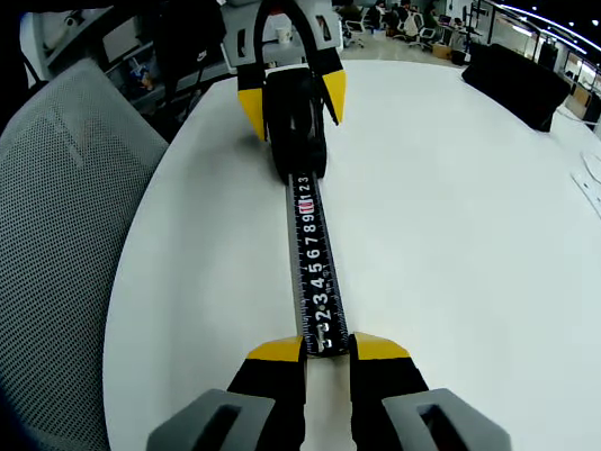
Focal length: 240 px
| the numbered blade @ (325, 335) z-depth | 119 millimeters |
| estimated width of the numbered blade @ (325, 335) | 23 millimeters |
